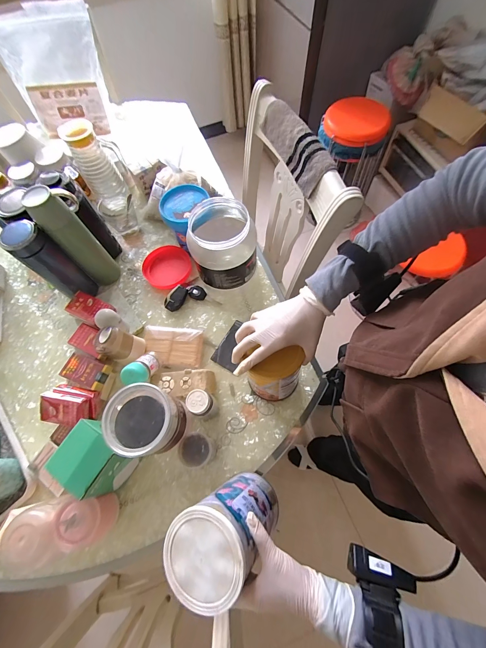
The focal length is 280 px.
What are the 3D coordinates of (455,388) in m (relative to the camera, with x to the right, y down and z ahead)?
(0.148, 0.044, 0.191)

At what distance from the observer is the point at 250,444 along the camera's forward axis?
52.5 cm

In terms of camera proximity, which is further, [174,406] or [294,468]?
[294,468]

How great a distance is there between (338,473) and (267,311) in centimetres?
88.1

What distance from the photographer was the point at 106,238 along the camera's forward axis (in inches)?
25.75

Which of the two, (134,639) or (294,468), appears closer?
(134,639)

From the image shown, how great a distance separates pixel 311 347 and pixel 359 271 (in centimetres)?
12.5

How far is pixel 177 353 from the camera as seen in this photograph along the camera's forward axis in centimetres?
58.2

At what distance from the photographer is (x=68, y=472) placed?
0.39 meters

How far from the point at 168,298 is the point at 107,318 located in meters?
0.14

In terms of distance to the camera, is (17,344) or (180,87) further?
(180,87)

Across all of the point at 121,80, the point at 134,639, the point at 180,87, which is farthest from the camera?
the point at 180,87

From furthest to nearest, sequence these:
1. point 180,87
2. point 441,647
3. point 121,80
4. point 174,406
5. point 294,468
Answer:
point 180,87 > point 121,80 > point 294,468 > point 174,406 > point 441,647

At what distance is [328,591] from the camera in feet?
1.02

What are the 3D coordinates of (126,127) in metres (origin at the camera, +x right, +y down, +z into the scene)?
(-0.404, -0.684, 0.960)

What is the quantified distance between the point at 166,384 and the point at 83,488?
210mm

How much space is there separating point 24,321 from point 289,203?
70.9 centimetres

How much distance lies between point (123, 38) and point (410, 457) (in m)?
1.86

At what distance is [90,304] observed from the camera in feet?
1.93

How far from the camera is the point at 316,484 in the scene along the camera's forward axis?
1.11 metres

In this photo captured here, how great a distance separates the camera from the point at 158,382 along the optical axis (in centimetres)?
55.8

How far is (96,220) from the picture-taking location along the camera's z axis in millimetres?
611

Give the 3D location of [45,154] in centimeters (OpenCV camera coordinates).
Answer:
(-50.9, -43.5, 71.0)
